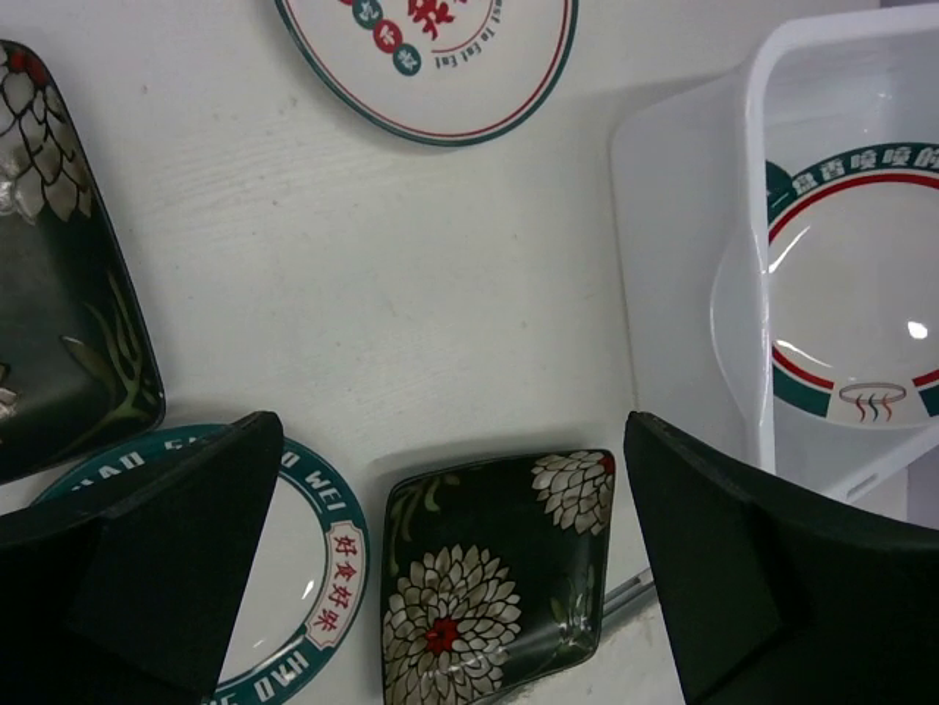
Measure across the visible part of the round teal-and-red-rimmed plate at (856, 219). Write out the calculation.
Actual size ≈ 21.5 cm
Edges: (853, 150), (853, 425)
Size in pixels = 425 - 150 = 275 px
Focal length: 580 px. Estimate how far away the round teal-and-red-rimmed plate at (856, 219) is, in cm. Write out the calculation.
Distance from the camera = focal length × actual size / size in pixels = 580 × 21.5 / 275 = 45.3 cm
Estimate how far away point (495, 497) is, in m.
0.423
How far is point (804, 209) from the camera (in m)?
0.412
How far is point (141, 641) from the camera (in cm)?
8.8
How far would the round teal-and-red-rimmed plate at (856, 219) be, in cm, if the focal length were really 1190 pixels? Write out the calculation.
Distance from the camera = focal length × actual size / size in pixels = 1190 × 21.5 / 275 = 93.0 cm
